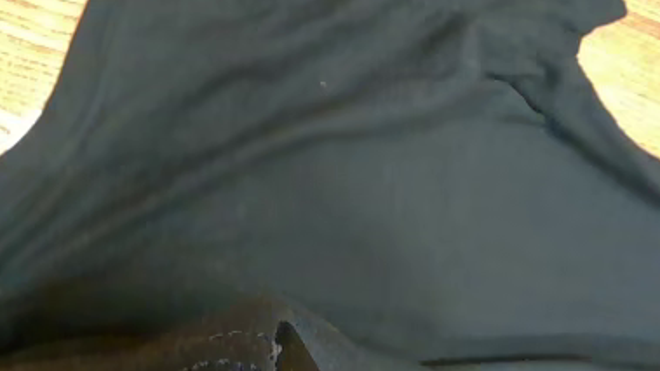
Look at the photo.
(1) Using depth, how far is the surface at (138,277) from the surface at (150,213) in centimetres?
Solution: roughly 3.5 cm
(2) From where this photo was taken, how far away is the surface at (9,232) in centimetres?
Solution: roughly 27.6 cm
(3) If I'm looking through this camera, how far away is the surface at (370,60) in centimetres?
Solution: roughly 35.1 cm
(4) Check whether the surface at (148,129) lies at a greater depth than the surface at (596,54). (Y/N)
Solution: N
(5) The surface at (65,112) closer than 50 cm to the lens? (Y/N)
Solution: Y
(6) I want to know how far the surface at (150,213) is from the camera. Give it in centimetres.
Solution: roughly 30.2 cm
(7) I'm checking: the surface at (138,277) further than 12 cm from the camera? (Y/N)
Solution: Y
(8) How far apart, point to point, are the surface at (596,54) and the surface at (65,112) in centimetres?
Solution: roughly 34.8 cm
